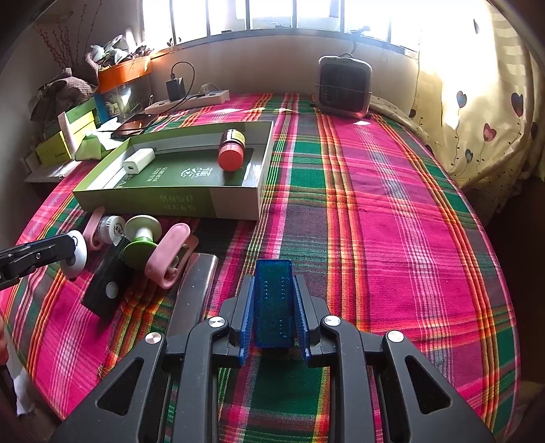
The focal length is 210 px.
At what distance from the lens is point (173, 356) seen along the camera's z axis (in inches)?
2.42

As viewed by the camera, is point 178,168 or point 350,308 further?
point 178,168

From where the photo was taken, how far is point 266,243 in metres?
0.163

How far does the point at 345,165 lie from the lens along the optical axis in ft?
0.779

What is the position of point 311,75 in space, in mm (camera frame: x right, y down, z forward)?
(120, -450, 490)

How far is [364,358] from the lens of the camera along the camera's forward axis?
0.182ft

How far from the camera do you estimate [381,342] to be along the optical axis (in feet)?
0.211

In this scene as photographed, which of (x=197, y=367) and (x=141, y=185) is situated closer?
(x=197, y=367)

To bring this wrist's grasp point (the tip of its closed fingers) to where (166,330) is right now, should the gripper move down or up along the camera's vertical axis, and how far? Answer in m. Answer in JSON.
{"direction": "down", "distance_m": 0.031}

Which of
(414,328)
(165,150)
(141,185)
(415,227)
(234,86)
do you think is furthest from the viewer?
(234,86)

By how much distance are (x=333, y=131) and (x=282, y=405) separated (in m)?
0.364

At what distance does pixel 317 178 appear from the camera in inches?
8.62

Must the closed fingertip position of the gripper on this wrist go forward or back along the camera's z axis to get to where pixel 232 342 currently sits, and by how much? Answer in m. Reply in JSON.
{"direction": "back", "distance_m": 0.058}

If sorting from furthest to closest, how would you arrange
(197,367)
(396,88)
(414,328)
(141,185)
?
1. (396,88)
2. (141,185)
3. (414,328)
4. (197,367)

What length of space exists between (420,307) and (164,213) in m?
0.232

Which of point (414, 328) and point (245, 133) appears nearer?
point (414, 328)

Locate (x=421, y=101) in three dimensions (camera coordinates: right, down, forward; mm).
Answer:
(427, -361, 396)

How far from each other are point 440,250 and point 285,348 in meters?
0.164

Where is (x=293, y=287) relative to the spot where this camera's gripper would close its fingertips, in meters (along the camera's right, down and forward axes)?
(0.012, -0.004, -0.017)

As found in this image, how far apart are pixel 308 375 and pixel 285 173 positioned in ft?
0.639

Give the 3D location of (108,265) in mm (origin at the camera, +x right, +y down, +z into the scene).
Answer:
(-121, 28, 120)

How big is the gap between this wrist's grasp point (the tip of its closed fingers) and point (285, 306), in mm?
20

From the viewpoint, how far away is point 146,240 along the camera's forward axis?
13.9cm

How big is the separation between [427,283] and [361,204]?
0.324 ft

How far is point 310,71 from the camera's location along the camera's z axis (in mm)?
481

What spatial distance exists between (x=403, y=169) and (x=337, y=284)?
21.1cm

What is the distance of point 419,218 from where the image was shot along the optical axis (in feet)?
0.580
